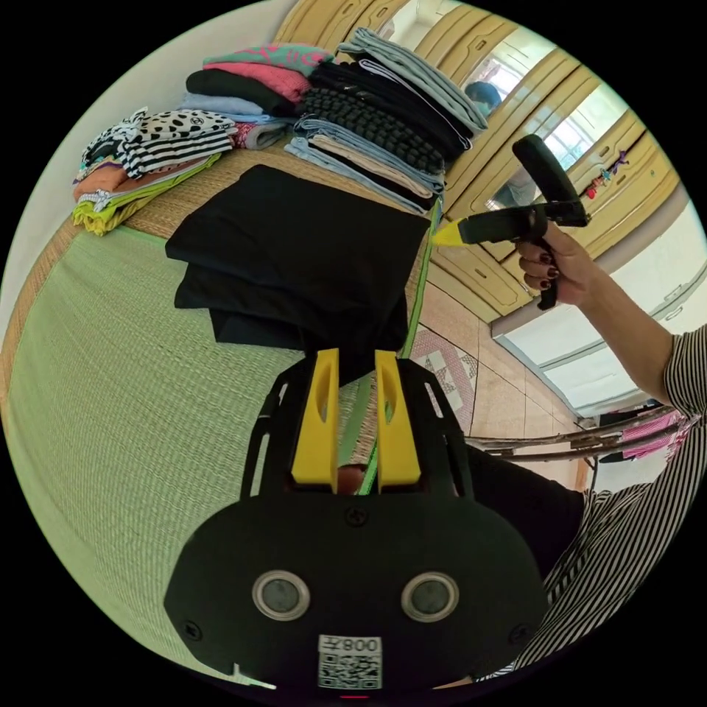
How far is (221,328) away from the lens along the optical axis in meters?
0.192

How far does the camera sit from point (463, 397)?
1035 millimetres

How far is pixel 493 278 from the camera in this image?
3.218 feet

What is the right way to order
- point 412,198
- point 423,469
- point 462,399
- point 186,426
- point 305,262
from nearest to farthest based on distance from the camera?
point 423,469, point 186,426, point 305,262, point 412,198, point 462,399

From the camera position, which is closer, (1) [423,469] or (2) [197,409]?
(1) [423,469]

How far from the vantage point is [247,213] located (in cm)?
24.1

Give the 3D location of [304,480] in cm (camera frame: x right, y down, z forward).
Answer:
(-1.7, 4.0, 6.2)

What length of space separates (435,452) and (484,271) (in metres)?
1.253

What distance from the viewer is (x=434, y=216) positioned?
44.2 centimetres

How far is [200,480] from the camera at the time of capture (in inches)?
5.90

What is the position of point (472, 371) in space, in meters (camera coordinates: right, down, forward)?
(0.694, 0.062, 1.120)

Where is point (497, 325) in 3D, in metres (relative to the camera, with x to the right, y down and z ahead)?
(0.995, -0.252, 1.246)

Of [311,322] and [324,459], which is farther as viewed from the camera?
[311,322]

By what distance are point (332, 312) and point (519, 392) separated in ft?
5.576

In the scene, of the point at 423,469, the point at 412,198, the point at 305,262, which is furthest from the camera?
the point at 412,198

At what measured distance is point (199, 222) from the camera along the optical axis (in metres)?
0.211

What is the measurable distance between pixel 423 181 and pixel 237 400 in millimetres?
544

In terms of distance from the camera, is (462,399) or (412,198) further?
(462,399)

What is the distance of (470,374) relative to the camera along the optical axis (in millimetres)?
1108

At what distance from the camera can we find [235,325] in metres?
0.196

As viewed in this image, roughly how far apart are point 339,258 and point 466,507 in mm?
286

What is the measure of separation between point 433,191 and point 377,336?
402mm

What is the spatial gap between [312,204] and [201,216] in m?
0.183
